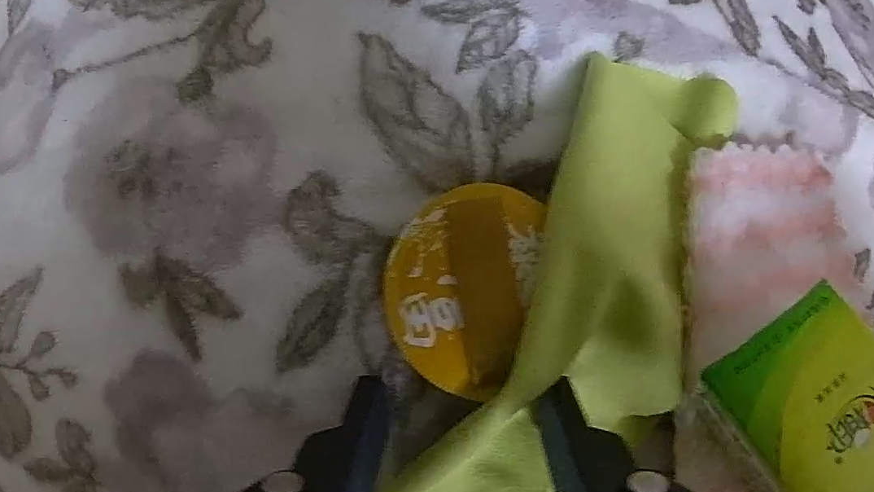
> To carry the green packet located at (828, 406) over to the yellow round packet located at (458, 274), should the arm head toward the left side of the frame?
yes
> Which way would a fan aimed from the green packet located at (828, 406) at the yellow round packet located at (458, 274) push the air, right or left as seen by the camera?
left
